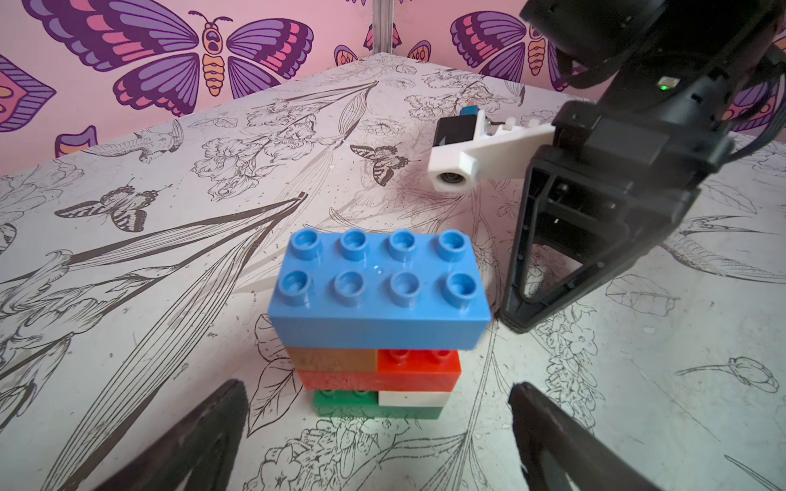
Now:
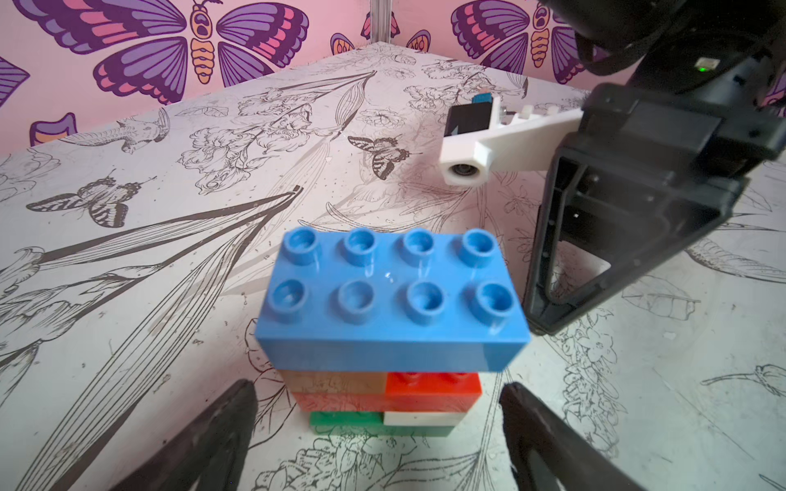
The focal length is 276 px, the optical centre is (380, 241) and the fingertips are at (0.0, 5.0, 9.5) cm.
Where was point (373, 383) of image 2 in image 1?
[366, 360]
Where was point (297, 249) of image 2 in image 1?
[302, 246]
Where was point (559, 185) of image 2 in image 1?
[532, 193]
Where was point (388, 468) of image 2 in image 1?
[383, 446]
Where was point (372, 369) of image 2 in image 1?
[364, 346]
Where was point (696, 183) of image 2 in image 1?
[653, 193]
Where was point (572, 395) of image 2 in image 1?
[554, 383]
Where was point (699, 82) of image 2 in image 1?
[660, 100]
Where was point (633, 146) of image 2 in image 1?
[596, 158]
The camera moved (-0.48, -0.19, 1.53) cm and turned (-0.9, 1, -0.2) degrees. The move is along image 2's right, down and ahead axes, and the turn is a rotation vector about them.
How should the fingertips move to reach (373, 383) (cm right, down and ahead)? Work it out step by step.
Match in image 1: (366, 360)
Lens distortion: small
With the camera's turn undone = (366, 360) rotated by (0.9, -1, 0.2) degrees = (361, 355)
Parallax in y = 355 − 383 = -28 px
Pixels from centre = 355 − 241 = 114 px
Depth = (focal length × move down − pixels from centre × move ahead) ÷ parallax = (276 × (-0.19) − 114 × 1.53) ÷ (-28) = (-52.44 − 174.42) ÷ (-28) = -226.86 ÷ (-28) = 8.1 cm
Right of the camera ≈ -0.2 cm
Down from the camera ≈ 3.9 cm
Offset = (right, down, depth) − fingertips = (-0.2, 3.9, 8.1) − (0.0, 5.0, 9.5) = (-0.2, -1.1, -1.4) cm
If I closed now, would that point be between the fingertips? maybe
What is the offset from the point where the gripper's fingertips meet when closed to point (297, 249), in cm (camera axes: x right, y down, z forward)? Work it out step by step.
Match in image 1: (302, 246)
Lens distortion: small
With the camera's turn undone = (302, 246) rotated by (0.9, -1, 0.2) degrees = (297, 241)
Parallax in y = 241 − 249 = -8 px, too small to triangulate
Estimated depth ≈ 7.8 cm
Right of the camera = (x − centre x) × depth ÷ focal length = (297 − 380) × 7.8 ÷ 276 = -2.3 cm
Down from the camera = (y − centre y) × depth ÷ focal length = (249 − 241) × 7.8 ÷ 276 = 0.2 cm
Offset = (right, down, depth) − fingertips = (-2.3, 0.2, 7.8) − (0.0, 5.0, 9.5) = (-2.3, -4.8, -1.7) cm
If I closed now, would that point be between the fingertips? no
